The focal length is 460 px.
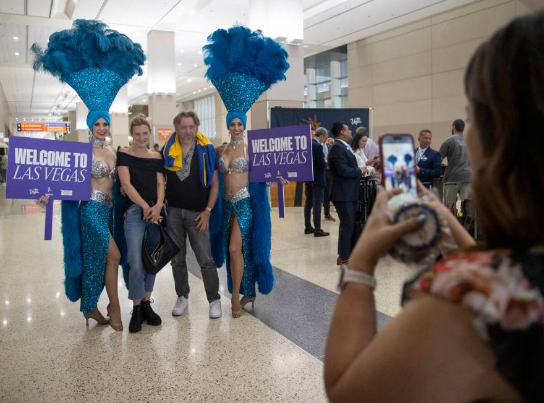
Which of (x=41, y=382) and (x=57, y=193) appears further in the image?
(x=57, y=193)

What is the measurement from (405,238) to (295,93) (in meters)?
8.49

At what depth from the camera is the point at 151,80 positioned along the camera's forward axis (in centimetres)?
1350

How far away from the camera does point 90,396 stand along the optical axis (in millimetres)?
2334

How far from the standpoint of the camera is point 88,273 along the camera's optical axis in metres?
3.23

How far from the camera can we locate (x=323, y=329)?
312 centimetres

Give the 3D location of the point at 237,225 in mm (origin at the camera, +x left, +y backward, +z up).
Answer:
(266, -3580, -190)

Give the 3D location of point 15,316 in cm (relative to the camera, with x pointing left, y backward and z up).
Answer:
(196, -352, -88)

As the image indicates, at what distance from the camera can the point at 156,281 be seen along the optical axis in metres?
4.53

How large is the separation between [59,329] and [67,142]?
4.35ft

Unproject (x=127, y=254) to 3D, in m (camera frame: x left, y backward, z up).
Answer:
(1.05, -3.36, -0.39)

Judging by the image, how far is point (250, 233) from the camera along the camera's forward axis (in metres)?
3.61

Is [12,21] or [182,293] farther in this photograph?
[12,21]

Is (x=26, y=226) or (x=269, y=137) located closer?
(x=269, y=137)

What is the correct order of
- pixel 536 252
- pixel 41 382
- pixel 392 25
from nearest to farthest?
pixel 536 252, pixel 41 382, pixel 392 25

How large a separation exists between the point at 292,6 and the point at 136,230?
647 centimetres

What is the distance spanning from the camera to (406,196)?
828 mm

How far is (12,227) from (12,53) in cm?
1042

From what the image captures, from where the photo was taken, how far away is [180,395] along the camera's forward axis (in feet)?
7.64

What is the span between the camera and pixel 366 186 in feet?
16.4

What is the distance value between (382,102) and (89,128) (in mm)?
11801

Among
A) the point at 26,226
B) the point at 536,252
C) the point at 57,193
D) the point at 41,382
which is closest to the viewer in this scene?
the point at 536,252

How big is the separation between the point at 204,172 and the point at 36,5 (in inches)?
398
